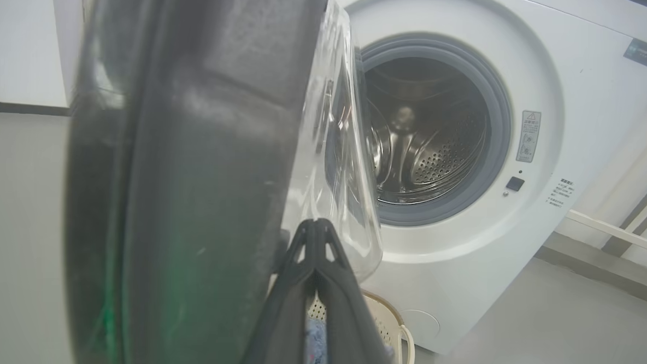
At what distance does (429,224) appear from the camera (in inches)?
20.50

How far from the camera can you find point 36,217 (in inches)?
26.66

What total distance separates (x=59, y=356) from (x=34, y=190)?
56.1 cm

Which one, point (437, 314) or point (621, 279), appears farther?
point (621, 279)

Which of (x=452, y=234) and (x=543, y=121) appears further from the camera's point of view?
(x=452, y=234)

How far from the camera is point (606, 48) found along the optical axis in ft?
1.095

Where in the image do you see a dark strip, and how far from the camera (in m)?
[17, 107], 1.093 m

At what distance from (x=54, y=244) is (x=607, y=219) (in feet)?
6.528

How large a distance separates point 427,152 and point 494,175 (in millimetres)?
302

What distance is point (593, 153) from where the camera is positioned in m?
0.385

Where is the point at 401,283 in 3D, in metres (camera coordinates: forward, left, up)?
(0.569, -0.162, -0.213)

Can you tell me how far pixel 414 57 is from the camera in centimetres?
40.5

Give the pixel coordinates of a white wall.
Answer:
(11, 42)

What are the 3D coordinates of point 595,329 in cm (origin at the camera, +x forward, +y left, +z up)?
(86.5, -90.4, -49.1)

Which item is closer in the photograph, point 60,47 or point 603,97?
point 603,97

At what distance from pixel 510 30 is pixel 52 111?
5.489 ft

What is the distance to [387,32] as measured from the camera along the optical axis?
39.1 centimetres

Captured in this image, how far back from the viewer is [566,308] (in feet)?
3.043

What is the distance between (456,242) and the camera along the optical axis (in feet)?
1.680
